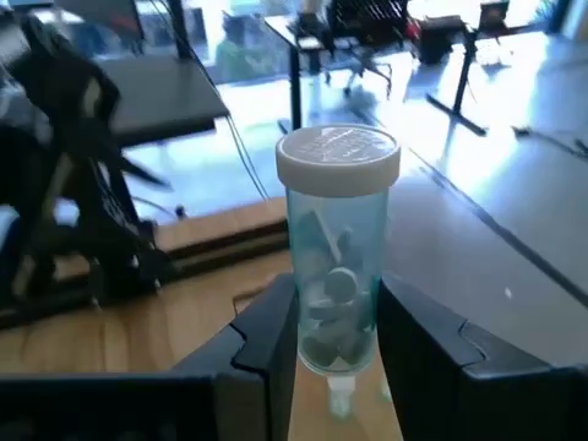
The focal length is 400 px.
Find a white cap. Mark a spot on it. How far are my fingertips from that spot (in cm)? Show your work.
Where the fingertips would meet: at (340, 288), depth ≈ 10.9 cm
White cap: at (338, 158), depth ≈ 7.6 cm
Forward = object depth - fingertip depth = 7.6 - 10.9 = -3.3 cm
Right of the fingertips ≈ -0.4 cm
Down from the fingertips ≈ -3.0 cm
Straight-line distance = √(forward² + right² + down²) = √((-3.3)² + (-0.4)² + (-3.0)²) = 4.5 cm
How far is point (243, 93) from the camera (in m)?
3.65
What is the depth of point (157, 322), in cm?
67.3
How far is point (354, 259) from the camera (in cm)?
8.8
